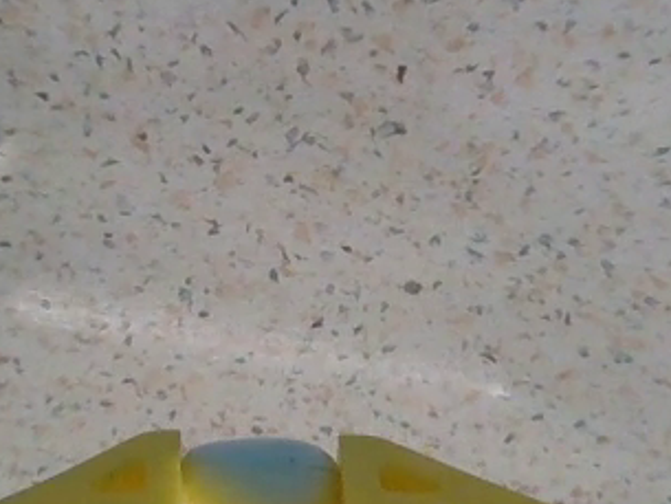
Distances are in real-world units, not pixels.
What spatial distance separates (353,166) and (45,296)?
0.078 meters

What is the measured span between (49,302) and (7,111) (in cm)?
4.6

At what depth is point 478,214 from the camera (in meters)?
0.190

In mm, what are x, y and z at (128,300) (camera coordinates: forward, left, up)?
(197, 48, -11)

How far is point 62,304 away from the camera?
7.78 inches

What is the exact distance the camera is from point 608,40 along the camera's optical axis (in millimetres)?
176

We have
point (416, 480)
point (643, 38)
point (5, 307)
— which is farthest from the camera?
point (5, 307)

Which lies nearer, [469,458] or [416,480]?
[416,480]

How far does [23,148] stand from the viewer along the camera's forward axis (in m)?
0.183

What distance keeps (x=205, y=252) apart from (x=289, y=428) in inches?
1.91

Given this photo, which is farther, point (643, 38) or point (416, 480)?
point (643, 38)

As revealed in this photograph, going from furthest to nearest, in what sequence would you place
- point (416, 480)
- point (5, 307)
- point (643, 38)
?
point (5, 307) → point (643, 38) → point (416, 480)

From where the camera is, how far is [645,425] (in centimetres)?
21.0

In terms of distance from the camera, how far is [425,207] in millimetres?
189

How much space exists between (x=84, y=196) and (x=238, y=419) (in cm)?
6.5

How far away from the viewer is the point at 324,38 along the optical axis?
175 millimetres

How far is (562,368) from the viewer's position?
0.204 m

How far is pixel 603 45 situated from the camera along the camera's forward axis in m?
0.176

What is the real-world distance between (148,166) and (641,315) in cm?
11.4

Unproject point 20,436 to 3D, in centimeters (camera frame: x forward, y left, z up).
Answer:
(21.1, 7.8, -4.6)

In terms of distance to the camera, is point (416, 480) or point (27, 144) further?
point (27, 144)

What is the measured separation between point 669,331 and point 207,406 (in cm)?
10.6

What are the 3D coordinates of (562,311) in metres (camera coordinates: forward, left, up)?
(0.199, -0.050, -0.013)
